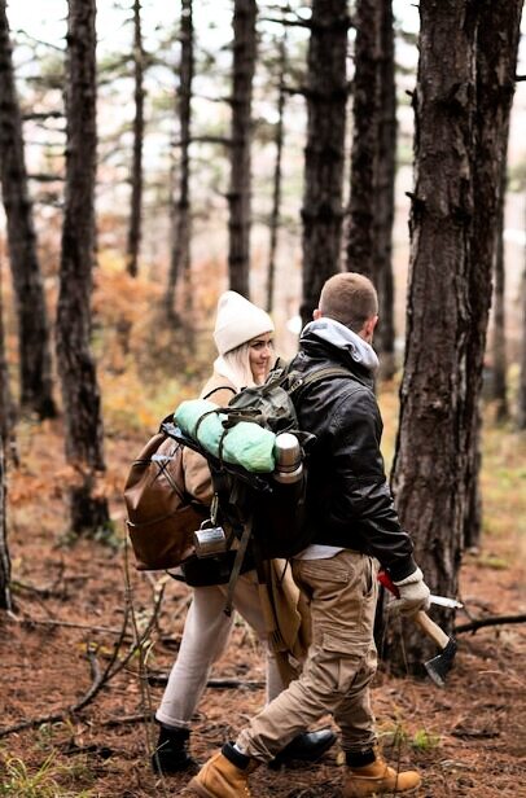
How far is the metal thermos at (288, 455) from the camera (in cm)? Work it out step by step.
Opposite edges: (288, 432), (288, 484)
Actual span across the line of sight ~ 19.3 cm
Apparent span = 484 - 432 = 52 px
Focal length ~ 1720 px
Distance from the camera = focal length * actual span / apparent span = 1720 * 19.3 / 52 = 638.4 cm
